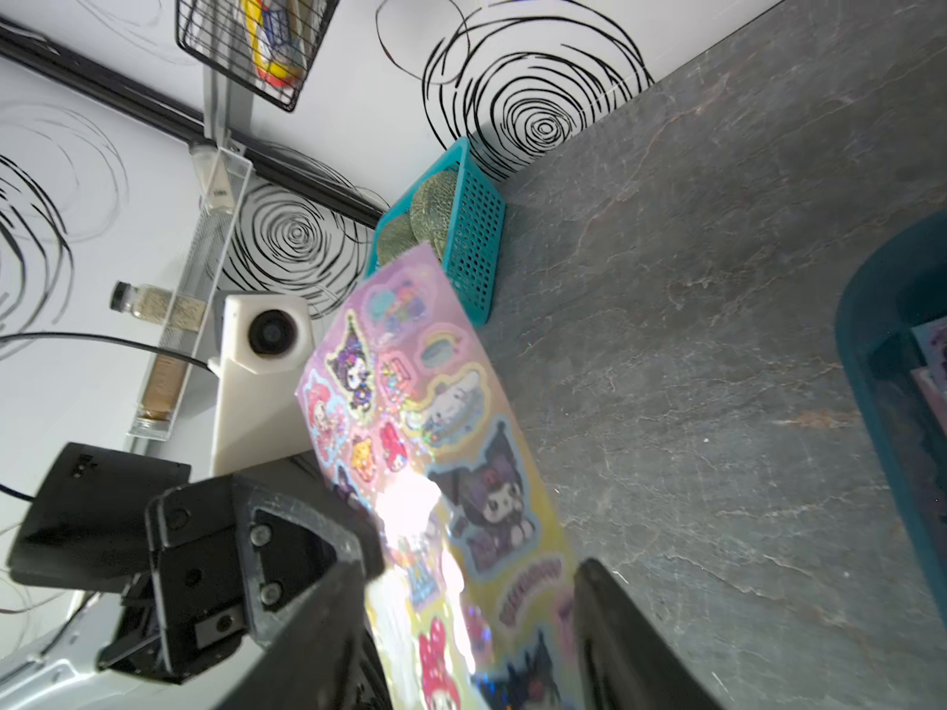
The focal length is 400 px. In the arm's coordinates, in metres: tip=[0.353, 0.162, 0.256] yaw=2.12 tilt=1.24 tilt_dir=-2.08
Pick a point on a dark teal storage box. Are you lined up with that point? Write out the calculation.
Dark teal storage box: pixel (895, 284)
Spot straight below the gripper: (469, 579)
Gap right in the picture ≈ 0.081 m
Gap up in the picture ≈ 0.121 m
Picture right, in the arm's axes = (cos(yaw), sin(yaw)) = (cos(2.12), sin(2.12)) = (-0.522, 0.853)
Picture up, in the arm's axes = (-sin(yaw), cos(yaw)) = (-0.853, -0.522)
Move = gap right × picture right + gap up × picture up = 0.081 × (-0.522, 0.853) + 0.121 × (-0.853, -0.522) = (-0.145, 0.006) m
Target = tip + move = (0.353, 0.162) + (-0.145, 0.006) = (0.208, 0.168) m
Length of the move = √((-0.145)² + 0.006²) = 0.145 m
Lined up (within 0.02 m)? 0.145 ≥ 0.02, so no
